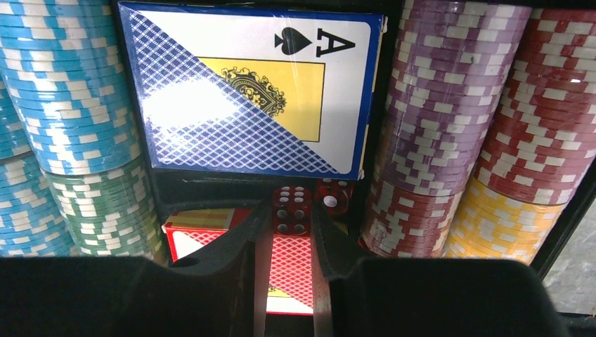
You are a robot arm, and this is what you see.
Prompt: whats closer to the camera point (x=138, y=209) or point (x=540, y=88)
Format: JSON
Response: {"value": "point (x=540, y=88)"}

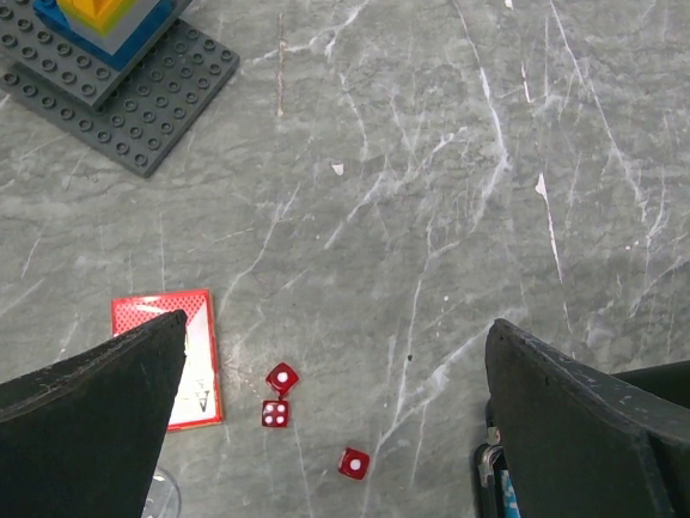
Prompt: whats closer to the camera point (x=556, y=458) or point (x=79, y=218)
Format: JSON
Response: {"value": "point (x=556, y=458)"}

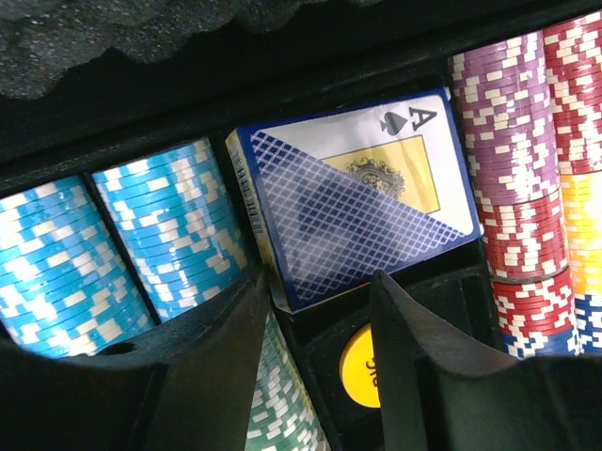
Prompt: whats closer to the camera point (x=480, y=320) or point (x=94, y=51)
Format: JSON
Response: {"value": "point (x=94, y=51)"}

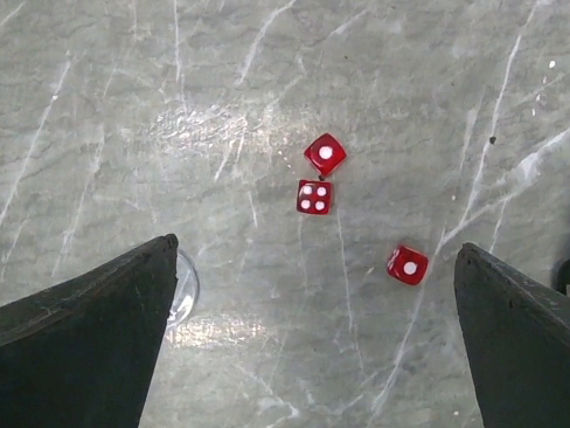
Prompt: whats closer to the camera point (x=343, y=85) or point (x=84, y=367)
Format: JSON
Response: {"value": "point (x=84, y=367)"}

